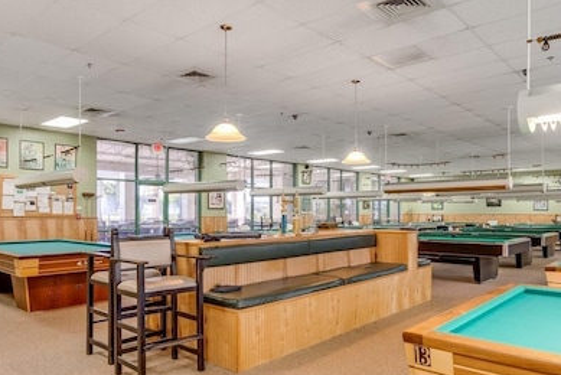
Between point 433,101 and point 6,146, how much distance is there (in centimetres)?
925

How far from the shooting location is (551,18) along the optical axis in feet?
15.0

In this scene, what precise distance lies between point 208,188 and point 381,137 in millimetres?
5248

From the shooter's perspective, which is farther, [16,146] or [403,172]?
[403,172]

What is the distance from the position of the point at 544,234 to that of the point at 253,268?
9367 millimetres

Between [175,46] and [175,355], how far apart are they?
3.60 metres

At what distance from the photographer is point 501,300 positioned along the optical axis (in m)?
2.40

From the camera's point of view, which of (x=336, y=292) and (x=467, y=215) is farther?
(x=467, y=215)

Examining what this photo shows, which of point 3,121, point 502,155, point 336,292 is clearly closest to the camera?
point 336,292

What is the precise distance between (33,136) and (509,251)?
1070 centimetres

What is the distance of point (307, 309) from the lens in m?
4.38

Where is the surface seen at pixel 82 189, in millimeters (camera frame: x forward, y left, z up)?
(11069, 4907, -92)

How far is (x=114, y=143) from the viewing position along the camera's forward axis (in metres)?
12.1

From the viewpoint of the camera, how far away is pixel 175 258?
423 centimetres

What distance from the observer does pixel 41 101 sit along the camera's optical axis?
8.06 meters

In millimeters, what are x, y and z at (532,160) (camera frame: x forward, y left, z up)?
(15865, -9318, 948)

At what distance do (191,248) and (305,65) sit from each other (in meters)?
3.16

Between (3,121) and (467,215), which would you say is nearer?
(3,121)

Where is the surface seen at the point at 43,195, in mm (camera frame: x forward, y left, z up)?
(10484, 5555, -224)

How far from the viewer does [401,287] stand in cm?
592

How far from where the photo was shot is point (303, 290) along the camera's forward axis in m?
4.33

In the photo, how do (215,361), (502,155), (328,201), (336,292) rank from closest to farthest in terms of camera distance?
(215,361) < (336,292) < (502,155) < (328,201)

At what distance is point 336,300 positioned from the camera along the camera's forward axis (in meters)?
4.75
